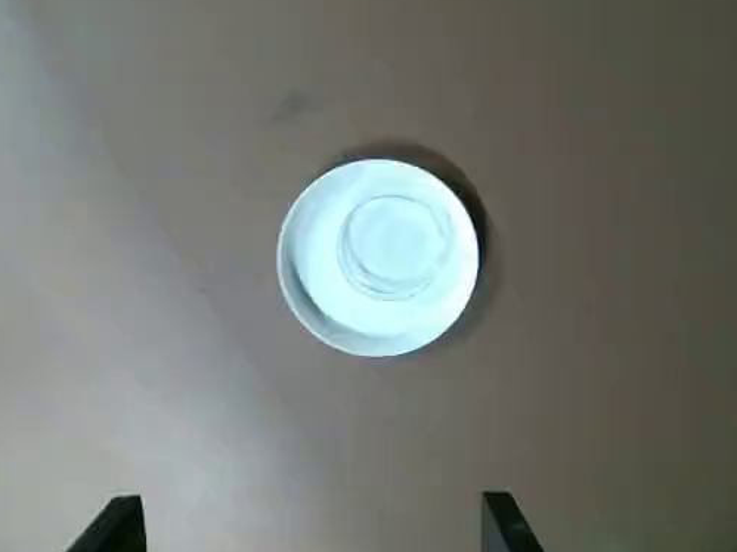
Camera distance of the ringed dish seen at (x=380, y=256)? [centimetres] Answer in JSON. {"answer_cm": 54.2}
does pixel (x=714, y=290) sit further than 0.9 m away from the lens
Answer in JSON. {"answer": false}
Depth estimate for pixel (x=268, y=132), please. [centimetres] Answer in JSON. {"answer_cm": 52.5}
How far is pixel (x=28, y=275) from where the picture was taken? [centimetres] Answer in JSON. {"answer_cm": 56.1}
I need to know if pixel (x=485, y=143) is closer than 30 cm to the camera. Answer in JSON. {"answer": false}
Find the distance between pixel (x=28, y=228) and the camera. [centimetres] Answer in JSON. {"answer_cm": 55.1}
